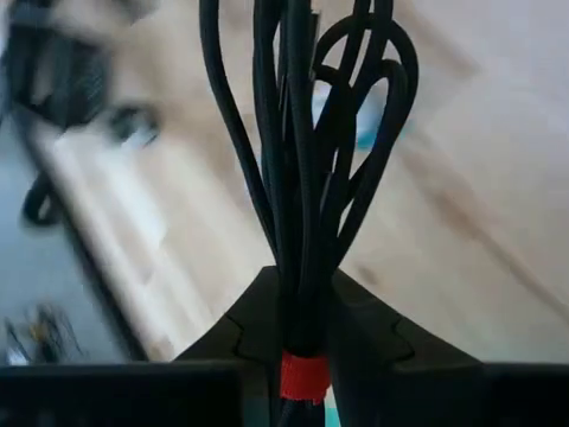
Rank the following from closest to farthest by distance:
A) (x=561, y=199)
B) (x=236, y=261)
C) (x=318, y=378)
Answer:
(x=318, y=378), (x=561, y=199), (x=236, y=261)

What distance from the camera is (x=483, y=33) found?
0.162m

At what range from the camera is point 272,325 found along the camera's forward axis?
0.231 feet

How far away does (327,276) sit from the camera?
3.68 inches

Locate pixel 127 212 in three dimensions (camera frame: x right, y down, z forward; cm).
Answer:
(-13.5, 0.0, 32.4)

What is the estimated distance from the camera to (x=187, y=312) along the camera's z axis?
30.5cm

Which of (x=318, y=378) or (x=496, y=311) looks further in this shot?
(x=496, y=311)

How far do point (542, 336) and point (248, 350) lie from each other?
16.5 centimetres

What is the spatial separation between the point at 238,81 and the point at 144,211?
140mm

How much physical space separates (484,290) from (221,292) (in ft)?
0.562

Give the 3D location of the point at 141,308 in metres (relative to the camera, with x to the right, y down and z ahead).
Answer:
(-0.130, 0.086, 0.340)

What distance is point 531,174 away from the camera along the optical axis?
163 millimetres

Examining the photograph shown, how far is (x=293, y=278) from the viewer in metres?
0.093

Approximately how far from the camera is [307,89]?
3.40 inches

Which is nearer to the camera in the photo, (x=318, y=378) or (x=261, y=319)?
(x=261, y=319)

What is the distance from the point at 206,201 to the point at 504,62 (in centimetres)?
18.8

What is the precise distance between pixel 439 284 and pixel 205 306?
0.173 metres

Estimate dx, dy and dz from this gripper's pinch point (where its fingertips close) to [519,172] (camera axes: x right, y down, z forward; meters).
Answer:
(0.093, -0.037, 0.055)

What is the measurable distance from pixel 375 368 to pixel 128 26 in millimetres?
295

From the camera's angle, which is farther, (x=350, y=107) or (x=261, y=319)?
(x=350, y=107)

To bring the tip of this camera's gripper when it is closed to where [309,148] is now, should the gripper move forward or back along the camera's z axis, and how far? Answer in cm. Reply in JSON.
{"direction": "back", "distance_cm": 2.1}

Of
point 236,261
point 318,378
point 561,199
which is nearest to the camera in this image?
point 318,378

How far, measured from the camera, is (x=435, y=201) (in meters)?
0.185

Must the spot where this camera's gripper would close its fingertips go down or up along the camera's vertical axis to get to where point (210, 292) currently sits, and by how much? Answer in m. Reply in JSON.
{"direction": "down", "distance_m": 0.039}

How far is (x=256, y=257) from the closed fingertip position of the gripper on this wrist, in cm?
14.8

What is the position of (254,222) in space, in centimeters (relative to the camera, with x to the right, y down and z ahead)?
(-2.0, 0.6, 25.0)

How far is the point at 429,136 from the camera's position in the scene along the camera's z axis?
0.181 m
